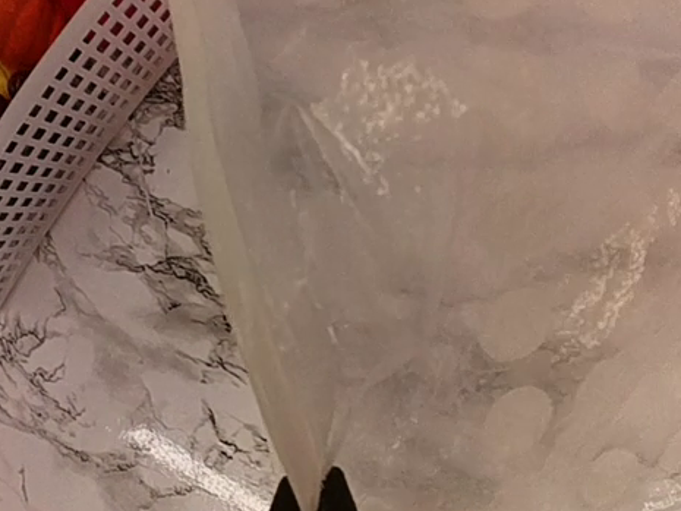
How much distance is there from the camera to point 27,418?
28.0cm

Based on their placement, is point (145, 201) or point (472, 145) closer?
point (472, 145)

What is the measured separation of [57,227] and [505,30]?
0.292 metres

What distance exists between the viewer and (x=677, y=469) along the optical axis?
19.2 cm

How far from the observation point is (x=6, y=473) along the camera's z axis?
281mm

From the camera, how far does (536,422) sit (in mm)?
211

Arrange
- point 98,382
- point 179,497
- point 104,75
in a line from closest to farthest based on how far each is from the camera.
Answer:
1. point 104,75
2. point 179,497
3. point 98,382

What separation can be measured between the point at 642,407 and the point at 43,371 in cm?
34.1

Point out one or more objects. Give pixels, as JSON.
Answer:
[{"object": "pale zipper", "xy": [224, 169]}]

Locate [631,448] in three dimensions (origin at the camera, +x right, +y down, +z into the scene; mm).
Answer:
(138, 90, 199)

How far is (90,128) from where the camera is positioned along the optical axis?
243 mm

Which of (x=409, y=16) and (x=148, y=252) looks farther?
(x=148, y=252)

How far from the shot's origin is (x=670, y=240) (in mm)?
207

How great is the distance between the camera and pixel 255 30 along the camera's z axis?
26.3 centimetres

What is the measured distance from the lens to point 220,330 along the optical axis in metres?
0.254

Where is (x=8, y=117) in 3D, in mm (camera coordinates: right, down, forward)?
(-139, -58, 174)

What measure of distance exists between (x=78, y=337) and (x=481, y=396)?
0.754 feet

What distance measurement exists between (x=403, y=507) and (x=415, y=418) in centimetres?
4.5
